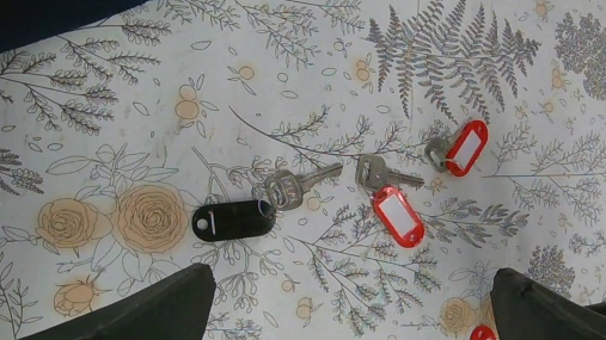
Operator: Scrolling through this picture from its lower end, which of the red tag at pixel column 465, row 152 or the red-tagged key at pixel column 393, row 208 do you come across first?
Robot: the red-tagged key
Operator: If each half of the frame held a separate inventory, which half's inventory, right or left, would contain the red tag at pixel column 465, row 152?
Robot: right
